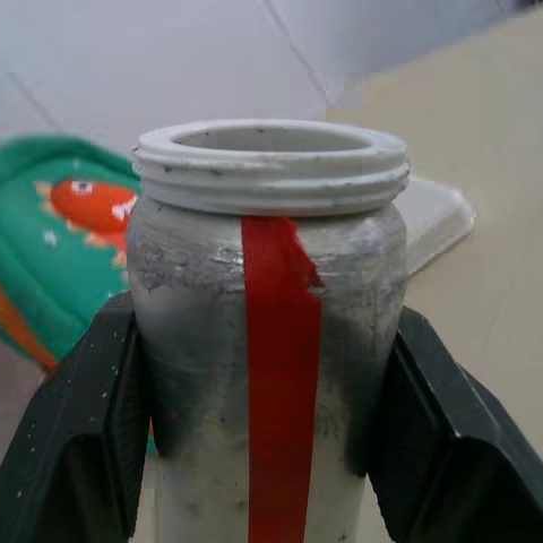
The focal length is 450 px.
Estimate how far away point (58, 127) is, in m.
0.517
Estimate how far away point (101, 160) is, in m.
0.407
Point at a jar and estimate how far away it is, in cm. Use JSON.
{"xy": [267, 341], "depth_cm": 6.1}
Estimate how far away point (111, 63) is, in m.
0.546
